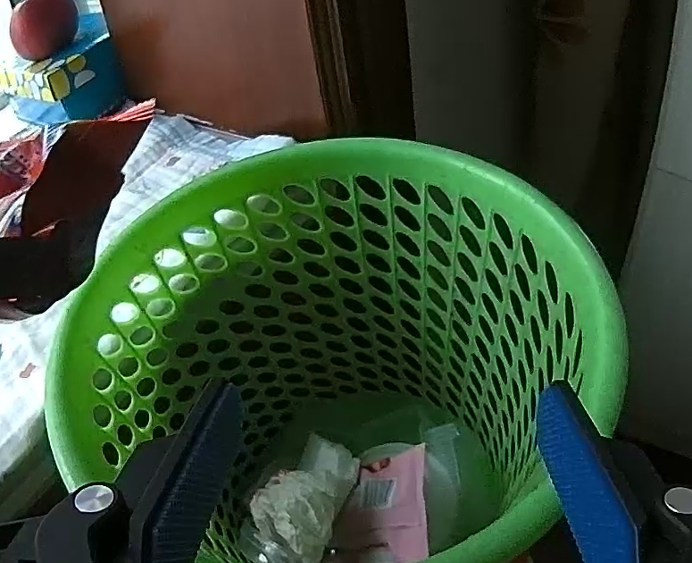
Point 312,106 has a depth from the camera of 38.7 centimetres.
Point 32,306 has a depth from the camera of 15.8 centimetres.
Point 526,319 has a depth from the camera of 30.3 centimetres.
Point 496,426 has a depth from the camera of 37.9 centimetres.
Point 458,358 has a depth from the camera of 39.1 centimetres.
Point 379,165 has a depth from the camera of 33.2 centimetres.
